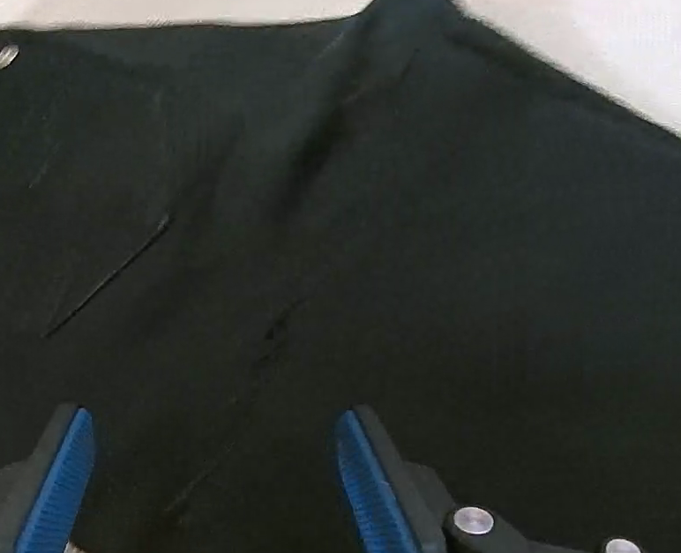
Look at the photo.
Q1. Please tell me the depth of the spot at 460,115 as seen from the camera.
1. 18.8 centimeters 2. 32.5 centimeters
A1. 1. 18.8 centimeters

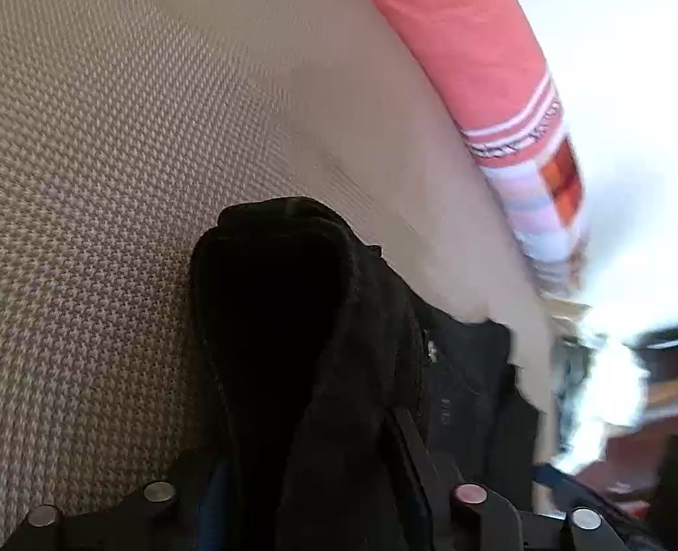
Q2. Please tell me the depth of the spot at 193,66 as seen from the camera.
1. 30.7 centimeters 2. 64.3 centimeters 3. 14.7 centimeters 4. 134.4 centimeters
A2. 3. 14.7 centimeters

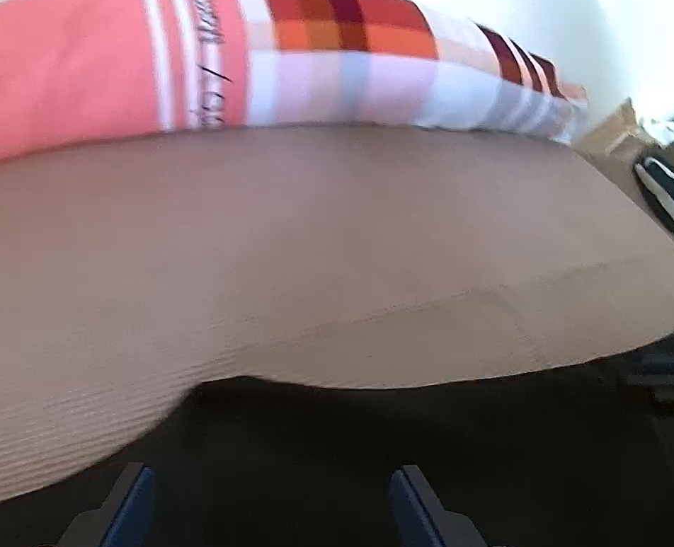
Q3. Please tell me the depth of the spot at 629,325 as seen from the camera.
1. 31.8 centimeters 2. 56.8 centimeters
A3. 1. 31.8 centimeters

